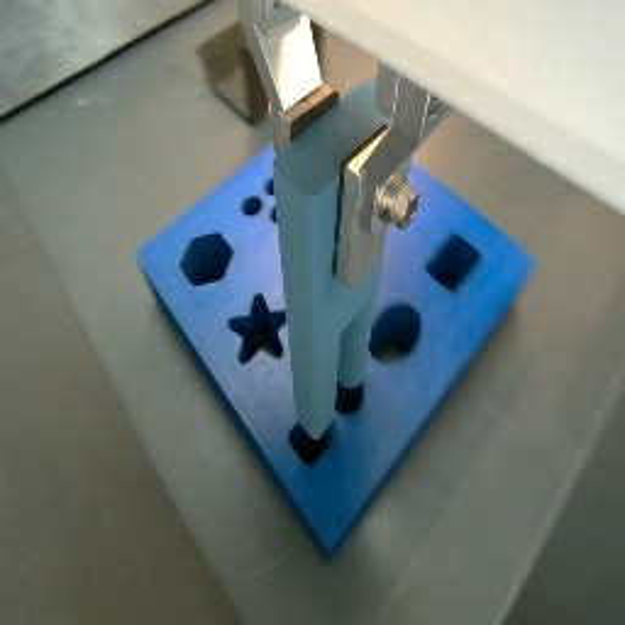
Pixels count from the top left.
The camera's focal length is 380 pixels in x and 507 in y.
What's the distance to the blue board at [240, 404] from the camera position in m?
0.257 m
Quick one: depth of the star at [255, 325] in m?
0.302 m
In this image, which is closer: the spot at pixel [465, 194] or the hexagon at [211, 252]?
the hexagon at [211, 252]
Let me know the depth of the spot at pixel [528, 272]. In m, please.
0.296 m
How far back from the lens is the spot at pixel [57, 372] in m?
0.288 m
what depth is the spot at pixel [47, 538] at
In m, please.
0.206 m
